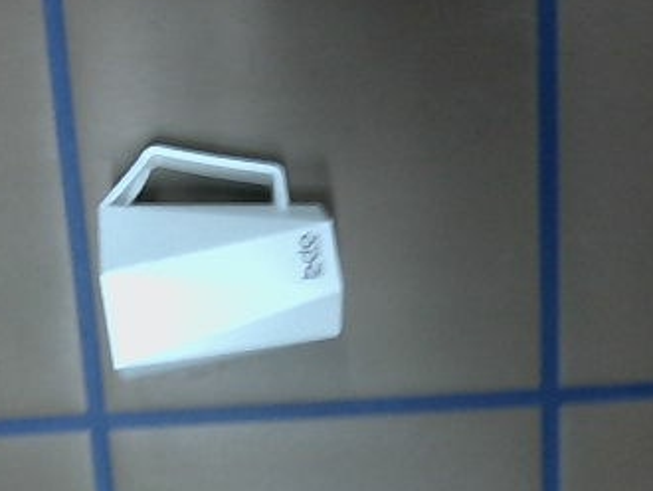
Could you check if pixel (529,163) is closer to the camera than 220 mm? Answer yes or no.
No
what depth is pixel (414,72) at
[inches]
18.1 in from the camera.
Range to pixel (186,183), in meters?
Depth: 0.459 m.
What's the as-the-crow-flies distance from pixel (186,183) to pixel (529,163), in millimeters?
174 mm
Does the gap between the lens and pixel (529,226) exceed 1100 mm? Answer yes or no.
No
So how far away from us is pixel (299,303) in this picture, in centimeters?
41.2 cm from the camera.
